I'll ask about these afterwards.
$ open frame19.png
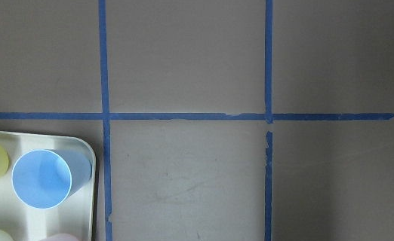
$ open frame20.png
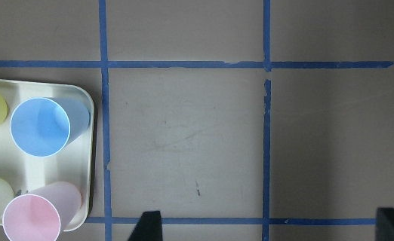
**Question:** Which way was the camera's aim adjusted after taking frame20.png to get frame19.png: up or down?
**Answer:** up

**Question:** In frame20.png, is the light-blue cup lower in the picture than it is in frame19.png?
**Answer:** no

